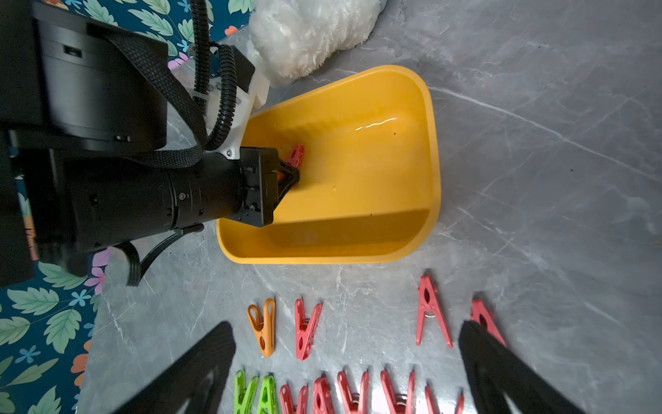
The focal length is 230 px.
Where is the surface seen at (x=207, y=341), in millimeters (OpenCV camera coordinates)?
(-49, 48, 86)

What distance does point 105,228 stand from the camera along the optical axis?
0.122 m

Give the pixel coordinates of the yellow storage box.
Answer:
[322,256]

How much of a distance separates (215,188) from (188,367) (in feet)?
0.396

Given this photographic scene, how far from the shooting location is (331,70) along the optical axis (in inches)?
12.80

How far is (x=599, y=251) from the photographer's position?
172mm

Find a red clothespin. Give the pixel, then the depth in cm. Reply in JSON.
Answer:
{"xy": [296, 155], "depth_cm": 30.6}

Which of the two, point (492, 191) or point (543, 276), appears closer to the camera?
point (543, 276)

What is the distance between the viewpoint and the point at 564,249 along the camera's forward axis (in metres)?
0.181

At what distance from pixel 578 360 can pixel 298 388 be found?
248 millimetres

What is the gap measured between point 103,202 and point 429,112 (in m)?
0.218

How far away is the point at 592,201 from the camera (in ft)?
0.589

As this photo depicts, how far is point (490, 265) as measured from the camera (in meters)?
0.200

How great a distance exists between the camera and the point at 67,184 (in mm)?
110

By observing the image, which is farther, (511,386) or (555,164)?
(555,164)

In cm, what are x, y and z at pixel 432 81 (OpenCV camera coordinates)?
(10.4, -12.5, 25.8)

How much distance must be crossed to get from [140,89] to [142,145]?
26mm

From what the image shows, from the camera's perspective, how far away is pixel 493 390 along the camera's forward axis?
0.074m

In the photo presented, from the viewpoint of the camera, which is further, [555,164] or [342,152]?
[342,152]
